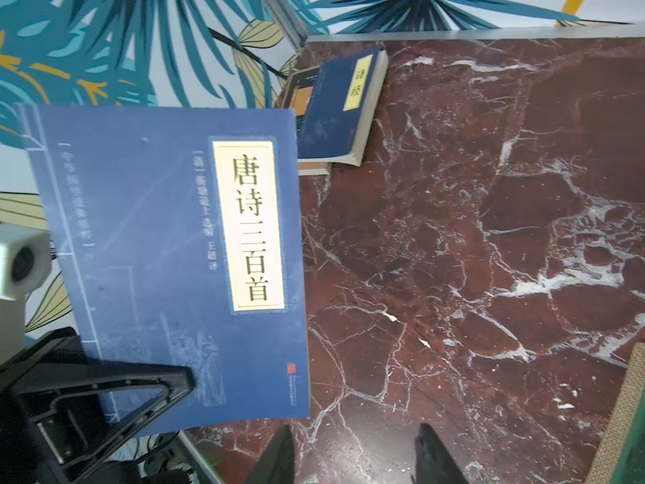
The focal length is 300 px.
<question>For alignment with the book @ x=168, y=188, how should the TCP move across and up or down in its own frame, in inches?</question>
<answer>left: 3.9 in / up: 2.0 in</answer>
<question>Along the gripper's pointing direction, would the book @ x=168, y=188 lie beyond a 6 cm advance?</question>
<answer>yes</answer>
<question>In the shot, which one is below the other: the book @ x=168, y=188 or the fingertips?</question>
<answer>the fingertips</answer>
